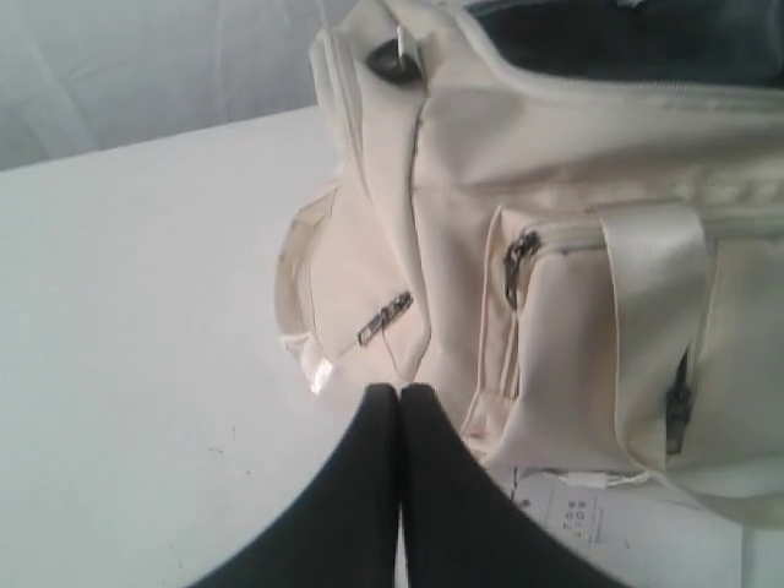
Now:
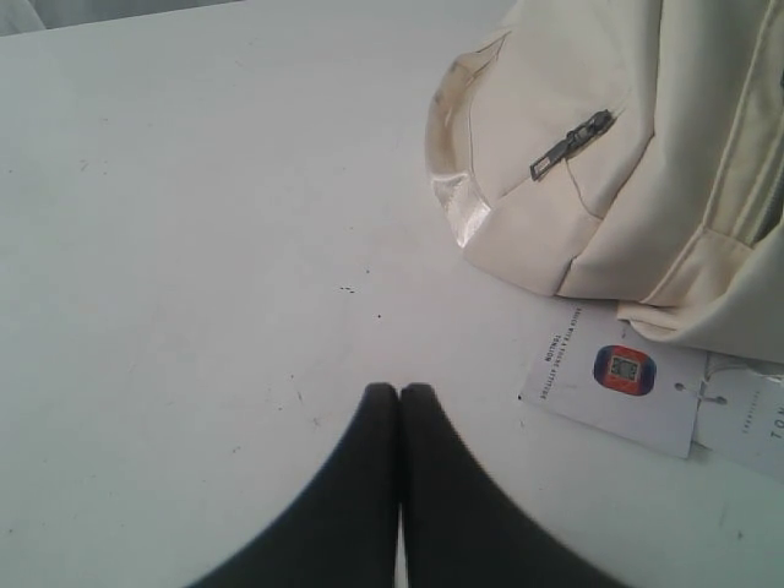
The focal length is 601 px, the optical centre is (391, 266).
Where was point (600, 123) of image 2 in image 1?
[403, 301]
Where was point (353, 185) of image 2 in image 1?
[216, 339]
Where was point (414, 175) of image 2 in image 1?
[271, 322]
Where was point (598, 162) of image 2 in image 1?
[402, 340]
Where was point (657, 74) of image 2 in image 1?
[426, 287]
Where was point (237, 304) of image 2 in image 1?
[114, 483]
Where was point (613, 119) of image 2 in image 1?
[411, 299]
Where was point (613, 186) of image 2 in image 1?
[414, 361]
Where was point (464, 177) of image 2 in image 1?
[309, 336]
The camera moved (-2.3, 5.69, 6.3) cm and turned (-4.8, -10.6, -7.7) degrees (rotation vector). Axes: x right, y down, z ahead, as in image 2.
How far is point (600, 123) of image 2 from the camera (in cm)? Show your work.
Match in image 1: (403, 301)
Lens distortion: small
Corrected for the turn = (403, 301) rotated by (4.8, 10.6, 7.7) degrees = (514, 260)
Shift in y = 260 - 123 = 137 px
Pixels from centre = 260 - 266 = -6 px
Depth = (focal length * move down - pixels from centre * move ahead) / shift = (601 * 5.69 - (-6) * 6.3) / 137 = (3419.69 - (-37.8)) / 137 = 3457.49 / 137 = 25.2 cm
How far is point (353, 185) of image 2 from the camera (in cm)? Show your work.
Match in image 1: (216, 339)
Lens distortion: small
Corrected for the turn = (216, 339) rotated by (4.8, 10.6, 7.7) degrees = (328, 271)
Shift in y = 271 - 185 = 86 px
Pixels from centre = 271 - 266 = 5 px
Depth = (focal length * move down - pixels from centre * move ahead) / shift = (601 * 5.69 - 5 * 6.3) / 86 = (3419.69 - 31.5) / 86 = 3388.19 / 86 = 39.4 cm
